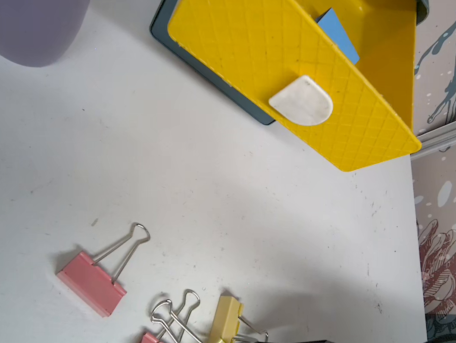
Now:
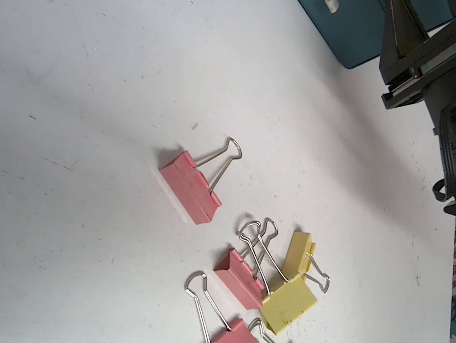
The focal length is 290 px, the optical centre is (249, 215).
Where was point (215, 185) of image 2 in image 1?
[120, 273]
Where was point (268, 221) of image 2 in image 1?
[188, 293]
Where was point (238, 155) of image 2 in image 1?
[147, 238]
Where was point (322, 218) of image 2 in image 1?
[253, 274]
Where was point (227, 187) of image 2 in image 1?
[137, 271]
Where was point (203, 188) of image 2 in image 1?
[105, 281]
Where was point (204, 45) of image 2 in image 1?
[100, 145]
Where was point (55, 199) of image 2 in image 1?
out of view
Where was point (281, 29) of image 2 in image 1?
[186, 108]
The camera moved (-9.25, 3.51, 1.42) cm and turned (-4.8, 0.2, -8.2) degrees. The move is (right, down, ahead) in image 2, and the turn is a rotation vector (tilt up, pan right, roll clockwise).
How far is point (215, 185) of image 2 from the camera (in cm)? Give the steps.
Match in image 1: (120, 273)
Lens distortion: small
Without the rotation = (120, 273) rotated by (4.8, -0.2, 8.2) degrees = (115, 229)
Disparity in x = 115 - 215 = -100 px
Pixels from centre = 115 - 249 = -134 px
Depth = (focal length * move right - pixels from centre * move ahead) / disparity = (290 * (-9.25) - (-134) * 1.42) / (-100) = (-2682.5 - (-190.28)) / (-100) = -2492.22 / (-100) = 24.9 cm
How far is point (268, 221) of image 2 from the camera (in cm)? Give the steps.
Match in image 1: (188, 293)
Lens distortion: small, but non-square pixels can throw off triangulation
Depth ~ 29.6 cm
